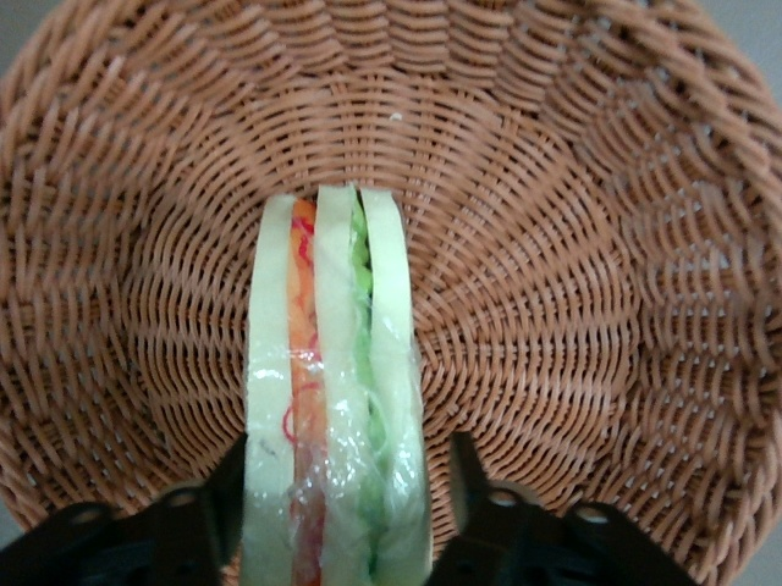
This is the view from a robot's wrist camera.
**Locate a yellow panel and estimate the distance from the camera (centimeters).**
No yellow panel visible.

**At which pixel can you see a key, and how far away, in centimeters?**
No key in this image.

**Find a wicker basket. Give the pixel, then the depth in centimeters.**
(x=587, y=245), 18.1 cm

